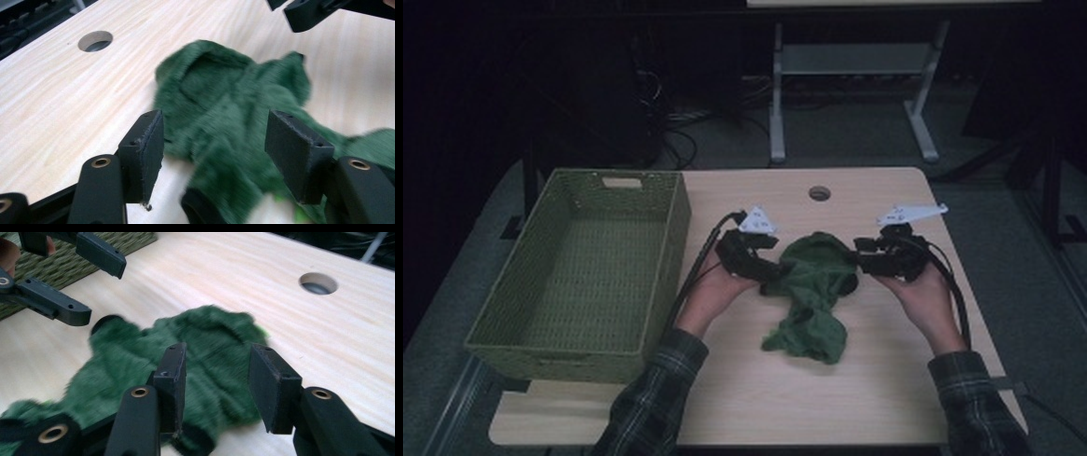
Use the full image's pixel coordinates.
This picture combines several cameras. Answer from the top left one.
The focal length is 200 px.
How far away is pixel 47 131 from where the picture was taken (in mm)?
210

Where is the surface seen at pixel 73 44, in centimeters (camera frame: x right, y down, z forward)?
(-18.0, -9.8, 29.2)

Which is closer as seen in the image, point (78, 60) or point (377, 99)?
point (377, 99)

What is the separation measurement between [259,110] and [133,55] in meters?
0.20

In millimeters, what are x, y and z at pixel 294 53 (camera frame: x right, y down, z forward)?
(89, -53, 184)

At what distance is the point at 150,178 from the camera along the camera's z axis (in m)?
0.08

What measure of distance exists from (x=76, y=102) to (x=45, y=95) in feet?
0.14

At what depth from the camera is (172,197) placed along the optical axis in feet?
0.56

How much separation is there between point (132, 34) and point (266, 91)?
0.759 feet

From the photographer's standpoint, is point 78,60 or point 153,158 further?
point 78,60

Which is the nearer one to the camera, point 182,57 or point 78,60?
point 182,57

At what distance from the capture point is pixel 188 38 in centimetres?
29.3

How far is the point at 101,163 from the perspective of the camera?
6.7 centimetres

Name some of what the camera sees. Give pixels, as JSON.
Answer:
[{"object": "cloth", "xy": [224, 102]}]

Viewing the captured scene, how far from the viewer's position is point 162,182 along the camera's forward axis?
177mm

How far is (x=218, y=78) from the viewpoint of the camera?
233 millimetres

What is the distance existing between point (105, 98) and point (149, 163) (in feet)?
0.60

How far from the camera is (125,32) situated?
30.3 centimetres
